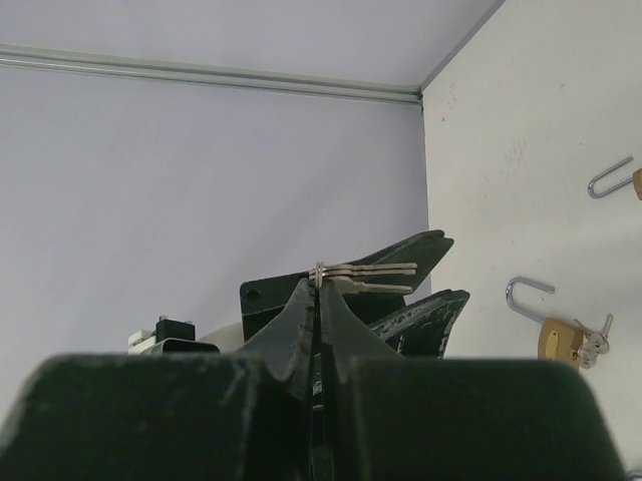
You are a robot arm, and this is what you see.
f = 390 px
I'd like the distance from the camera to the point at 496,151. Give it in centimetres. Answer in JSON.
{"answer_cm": 57.9}
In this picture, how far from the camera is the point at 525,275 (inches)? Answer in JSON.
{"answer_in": 20.2}
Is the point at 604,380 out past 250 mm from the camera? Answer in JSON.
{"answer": true}
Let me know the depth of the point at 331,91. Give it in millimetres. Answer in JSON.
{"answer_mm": 857}
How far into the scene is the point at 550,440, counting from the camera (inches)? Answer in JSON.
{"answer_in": 1.2}
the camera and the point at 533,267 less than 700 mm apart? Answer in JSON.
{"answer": true}
